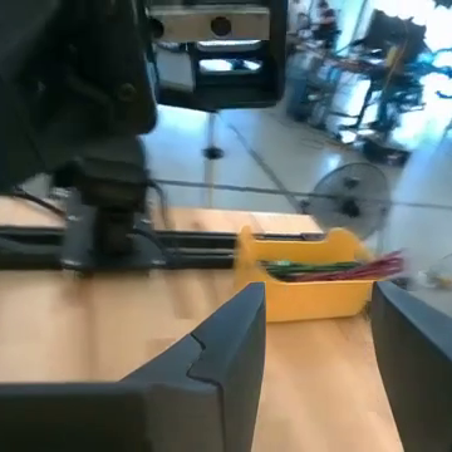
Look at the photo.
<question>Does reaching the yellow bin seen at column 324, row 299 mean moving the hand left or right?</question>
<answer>right</answer>
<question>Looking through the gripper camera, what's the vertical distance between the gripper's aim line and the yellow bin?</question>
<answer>down by 22.6 cm</answer>
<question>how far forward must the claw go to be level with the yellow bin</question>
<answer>38.3 cm</answer>
